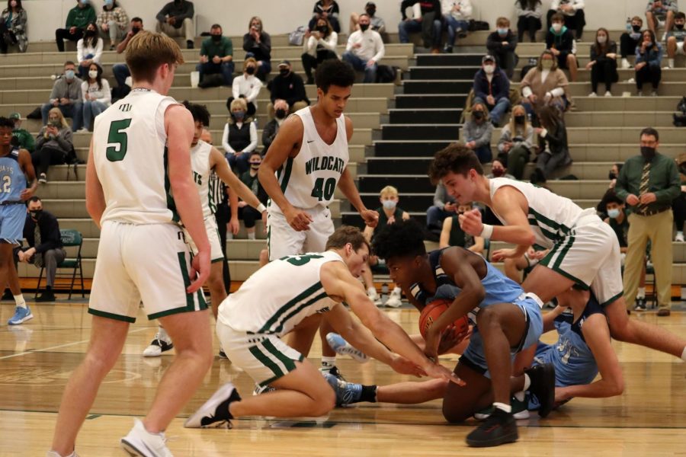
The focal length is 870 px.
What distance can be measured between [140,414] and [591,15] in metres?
14.5

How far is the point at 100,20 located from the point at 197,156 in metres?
13.2

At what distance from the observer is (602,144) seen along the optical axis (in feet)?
43.8

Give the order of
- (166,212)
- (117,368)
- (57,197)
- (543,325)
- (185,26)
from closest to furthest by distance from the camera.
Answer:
(166,212) < (543,325) < (117,368) < (57,197) < (185,26)

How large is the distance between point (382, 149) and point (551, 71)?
2.96 m

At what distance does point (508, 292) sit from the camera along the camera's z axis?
4.51 m

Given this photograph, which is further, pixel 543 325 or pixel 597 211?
pixel 597 211

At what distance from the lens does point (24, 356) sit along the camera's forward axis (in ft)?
22.2

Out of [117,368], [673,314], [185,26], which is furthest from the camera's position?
[185,26]

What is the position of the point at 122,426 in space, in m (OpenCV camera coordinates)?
(-1.11, 0.99, 4.36)

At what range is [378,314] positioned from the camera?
159 inches

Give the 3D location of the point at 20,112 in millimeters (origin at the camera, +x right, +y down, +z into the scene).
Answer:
(-6276, -2265, 16922)

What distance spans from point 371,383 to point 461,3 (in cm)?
1249

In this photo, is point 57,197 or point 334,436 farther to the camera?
point 57,197

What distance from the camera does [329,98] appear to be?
530 cm

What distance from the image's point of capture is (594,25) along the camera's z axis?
16.8 meters

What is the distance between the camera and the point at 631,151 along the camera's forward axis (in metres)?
13.1

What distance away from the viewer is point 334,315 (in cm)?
468

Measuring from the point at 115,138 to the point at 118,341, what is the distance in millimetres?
809

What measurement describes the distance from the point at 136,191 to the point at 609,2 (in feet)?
50.0

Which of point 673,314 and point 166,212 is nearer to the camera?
point 166,212

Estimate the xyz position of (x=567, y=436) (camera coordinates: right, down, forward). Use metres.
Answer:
(1.08, 1.00, 4.16)

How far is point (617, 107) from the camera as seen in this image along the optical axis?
557 inches
